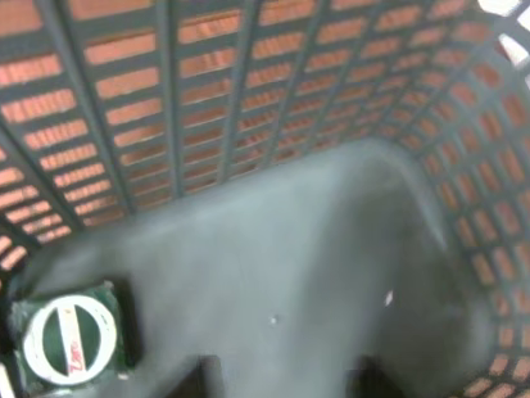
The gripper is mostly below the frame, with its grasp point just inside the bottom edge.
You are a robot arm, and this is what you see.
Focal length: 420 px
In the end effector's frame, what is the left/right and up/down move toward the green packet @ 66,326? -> The gripper should go 14.5 centimetres to the left and 10.8 centimetres down.
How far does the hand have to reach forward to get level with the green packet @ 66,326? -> Around 15.1 centimetres to go.
